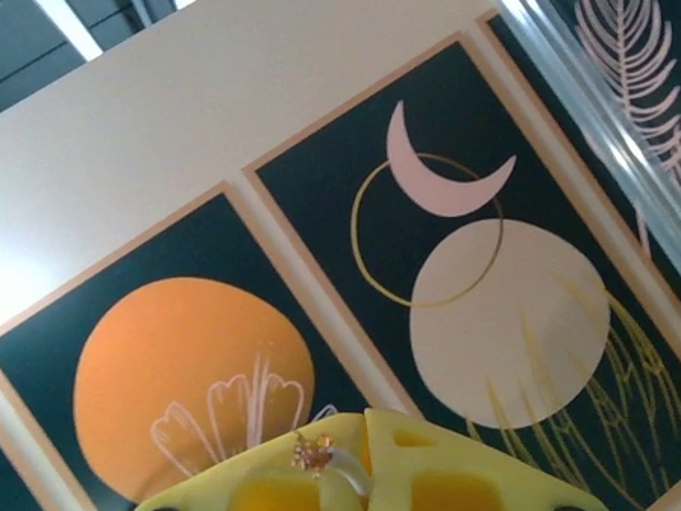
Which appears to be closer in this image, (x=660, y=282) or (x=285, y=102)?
(x=285, y=102)

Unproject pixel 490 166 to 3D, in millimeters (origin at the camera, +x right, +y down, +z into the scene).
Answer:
(187, -112, 739)

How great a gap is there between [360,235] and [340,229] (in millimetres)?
25

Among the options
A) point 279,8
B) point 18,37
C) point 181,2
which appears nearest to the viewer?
point 279,8

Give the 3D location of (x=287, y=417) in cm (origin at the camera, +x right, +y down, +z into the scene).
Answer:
(-6.0, 18.4, 69.4)

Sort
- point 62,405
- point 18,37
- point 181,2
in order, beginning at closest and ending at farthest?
point 62,405 → point 181,2 → point 18,37

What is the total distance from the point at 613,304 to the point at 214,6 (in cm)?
61.1

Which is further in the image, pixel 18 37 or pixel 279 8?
pixel 18 37

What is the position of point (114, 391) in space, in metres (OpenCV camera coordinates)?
(-0.248, 0.150, 0.669)

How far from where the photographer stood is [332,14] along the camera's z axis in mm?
721

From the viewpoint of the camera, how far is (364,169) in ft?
2.360

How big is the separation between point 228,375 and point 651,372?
52.1 centimetres

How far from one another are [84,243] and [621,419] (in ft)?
2.207

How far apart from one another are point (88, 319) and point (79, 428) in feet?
0.386

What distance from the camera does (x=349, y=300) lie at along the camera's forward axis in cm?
71.0

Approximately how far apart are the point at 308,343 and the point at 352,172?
0.209 m

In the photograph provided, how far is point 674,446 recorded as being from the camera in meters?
0.748

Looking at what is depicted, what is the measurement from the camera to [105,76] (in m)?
0.678

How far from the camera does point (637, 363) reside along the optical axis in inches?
29.48

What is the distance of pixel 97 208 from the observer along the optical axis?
67.3 centimetres

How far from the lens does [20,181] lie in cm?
66.2

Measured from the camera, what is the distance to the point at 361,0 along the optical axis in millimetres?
727

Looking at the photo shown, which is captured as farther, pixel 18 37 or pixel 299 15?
pixel 18 37
